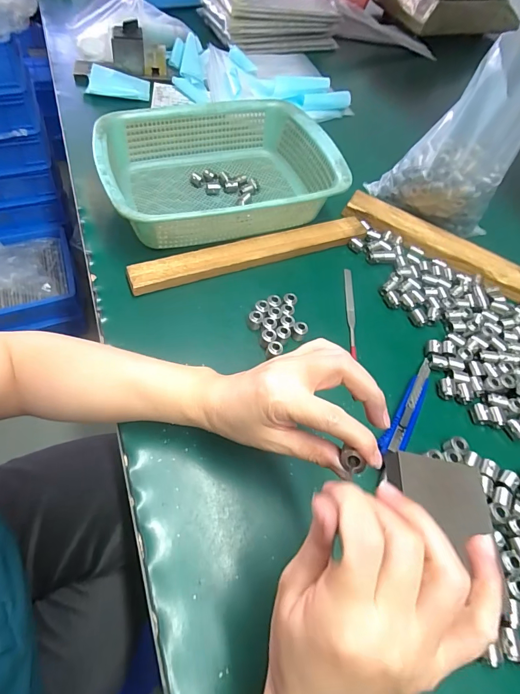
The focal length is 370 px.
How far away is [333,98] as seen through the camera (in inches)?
26.41

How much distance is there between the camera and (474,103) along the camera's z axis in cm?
41.0

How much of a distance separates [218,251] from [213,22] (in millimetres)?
674

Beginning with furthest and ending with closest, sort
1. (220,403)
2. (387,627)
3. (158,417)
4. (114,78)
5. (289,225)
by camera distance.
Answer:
(114,78)
(289,225)
(158,417)
(220,403)
(387,627)

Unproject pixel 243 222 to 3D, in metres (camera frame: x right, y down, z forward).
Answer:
(-0.023, -0.152, 0.433)

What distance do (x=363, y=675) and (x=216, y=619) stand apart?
142mm

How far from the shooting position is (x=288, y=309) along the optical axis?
1.358ft

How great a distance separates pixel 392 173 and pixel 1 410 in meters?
0.546

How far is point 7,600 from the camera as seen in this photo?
235 millimetres

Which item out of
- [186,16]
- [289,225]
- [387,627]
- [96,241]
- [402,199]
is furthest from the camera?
[186,16]

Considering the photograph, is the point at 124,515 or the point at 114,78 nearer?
the point at 124,515

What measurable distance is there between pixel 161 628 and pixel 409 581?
18.6cm

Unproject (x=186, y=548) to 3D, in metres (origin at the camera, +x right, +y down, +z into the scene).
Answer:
(-0.060, 0.152, 0.299)

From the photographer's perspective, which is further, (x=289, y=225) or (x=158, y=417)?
(x=289, y=225)

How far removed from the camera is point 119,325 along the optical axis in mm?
383

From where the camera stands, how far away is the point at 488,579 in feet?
0.634

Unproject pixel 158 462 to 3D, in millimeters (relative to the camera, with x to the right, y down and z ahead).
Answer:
(-91, 97, 325)

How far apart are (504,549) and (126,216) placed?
0.441 metres

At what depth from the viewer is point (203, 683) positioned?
26.3 cm

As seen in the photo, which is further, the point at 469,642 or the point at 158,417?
the point at 158,417

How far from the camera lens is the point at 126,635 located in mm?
402

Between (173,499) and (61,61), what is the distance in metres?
0.749

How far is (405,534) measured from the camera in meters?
0.187
